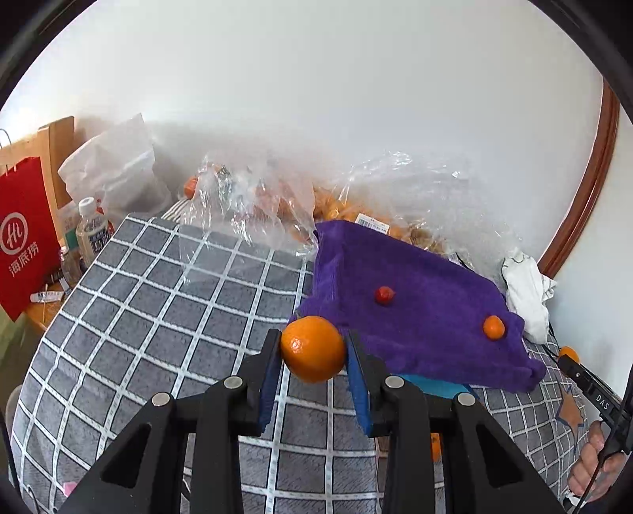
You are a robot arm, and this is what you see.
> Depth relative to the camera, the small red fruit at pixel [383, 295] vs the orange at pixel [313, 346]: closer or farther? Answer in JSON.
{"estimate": "farther"}
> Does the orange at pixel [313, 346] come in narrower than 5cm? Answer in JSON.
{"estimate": true}
